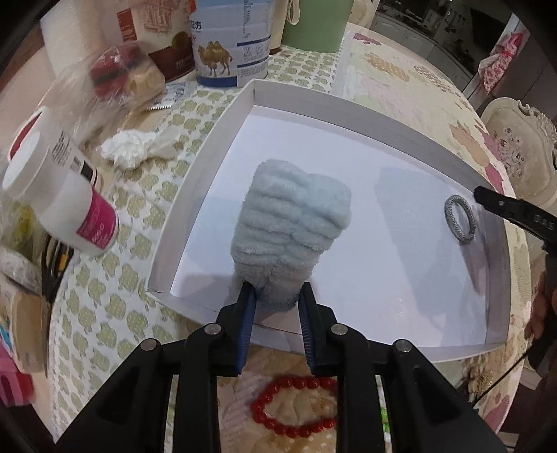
Prompt: Is the fluffy light-blue scrunchie at pixel x=291, y=230 less wide than 9cm?
Response: Yes.

Prompt: Which side of the fluffy light-blue scrunchie at pixel x=291, y=230 is the crumpled tissue at pixel x=127, y=148 on in the image, left or right?
Response: Left.

Prompt: Seen from the wrist camera, is moving the white box at pixel x=195, y=195 toward the fluffy light-blue scrunchie at pixel x=291, y=230 a move to the right or to the left?
Response: Right.

Prompt: To reach the white box at pixel x=195, y=195, which is stationary, would the fluffy light-blue scrunchie at pixel x=291, y=230 move closer to the camera or farther from the camera?
Response: Farther.

Prompt: compared to the crumpled tissue at pixel x=127, y=148, is the fluffy light-blue scrunchie at pixel x=291, y=230 farther from or closer to the camera?
Response: Closer.

Prompt: Down or up: in the picture, where is the crumpled tissue at pixel x=127, y=148 compared with the fluffy light-blue scrunchie at pixel x=291, y=230?
Response: Up.

